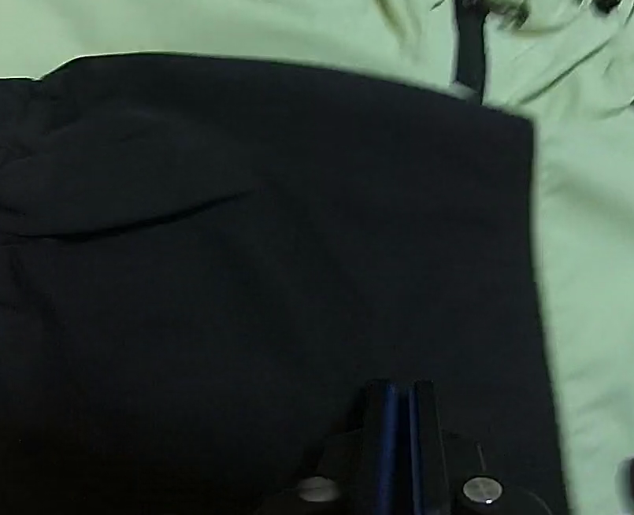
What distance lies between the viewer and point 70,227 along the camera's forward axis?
120mm

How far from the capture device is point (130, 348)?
0.114 metres

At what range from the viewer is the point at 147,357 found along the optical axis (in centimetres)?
11.4

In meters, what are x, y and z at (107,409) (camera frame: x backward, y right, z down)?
(-0.110, -0.054, 0.037)

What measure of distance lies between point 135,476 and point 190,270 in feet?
0.177

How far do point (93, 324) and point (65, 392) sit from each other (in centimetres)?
1.9

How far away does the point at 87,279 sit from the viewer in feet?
0.389

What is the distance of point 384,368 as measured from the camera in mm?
121

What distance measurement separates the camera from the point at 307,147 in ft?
0.455

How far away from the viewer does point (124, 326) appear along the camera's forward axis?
0.116 m

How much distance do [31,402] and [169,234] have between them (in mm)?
60

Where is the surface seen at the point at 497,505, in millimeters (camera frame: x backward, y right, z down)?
(-63, 26, 38)

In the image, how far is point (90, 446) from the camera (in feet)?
0.350

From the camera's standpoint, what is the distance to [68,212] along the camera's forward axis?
121 mm

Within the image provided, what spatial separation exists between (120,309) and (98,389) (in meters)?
0.021

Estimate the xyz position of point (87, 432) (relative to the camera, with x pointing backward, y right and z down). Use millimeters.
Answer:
(-108, -60, 43)
